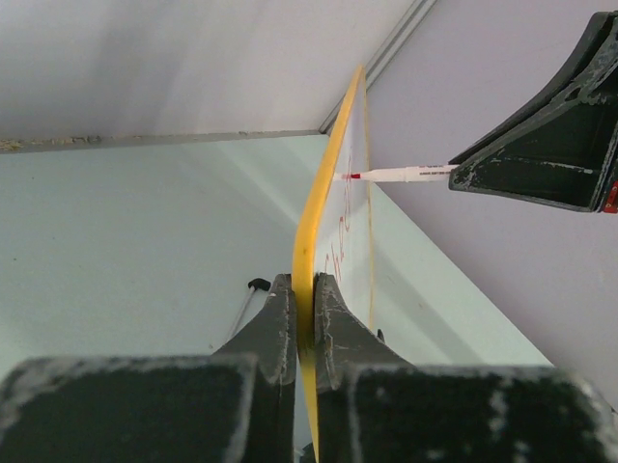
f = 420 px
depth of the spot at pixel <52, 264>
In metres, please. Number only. 0.336
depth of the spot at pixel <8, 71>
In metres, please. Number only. 0.366
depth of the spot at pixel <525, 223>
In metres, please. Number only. 0.778
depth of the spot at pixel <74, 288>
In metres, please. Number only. 0.333
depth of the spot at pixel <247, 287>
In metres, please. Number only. 0.445
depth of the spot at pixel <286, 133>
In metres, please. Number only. 0.808
